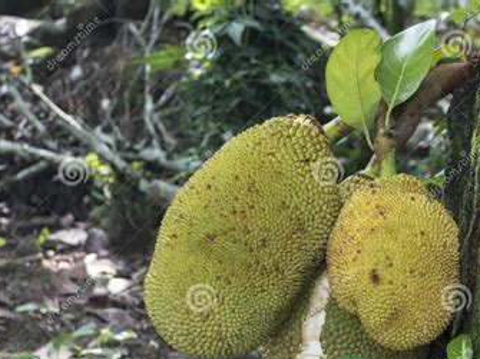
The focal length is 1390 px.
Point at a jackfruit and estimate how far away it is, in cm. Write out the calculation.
Location: (242, 239)
Endpoints: (179, 351), (311, 119)
Size in the image = sqrt((311 - 179)**2 + (351 - 119)**2) = 267 px
True size ~ 36.1 cm
Depth = focal length * true size / size in the image = 1390 * 36.1 / 267 = 187.9 cm
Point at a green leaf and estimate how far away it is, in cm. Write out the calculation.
Location: (356, 79)
Endpoints: (357, 29), (370, 143)
Size in the image = sqrt((370 - 357)**2 + (143 - 29)**2) = 115 px
True size ~ 15.8 cm
Depth = focal length * true size / size in the image = 1390 * 15.8 / 115 = 191.0 cm
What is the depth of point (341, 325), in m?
1.885
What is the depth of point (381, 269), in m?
1.764
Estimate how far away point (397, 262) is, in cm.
175.8
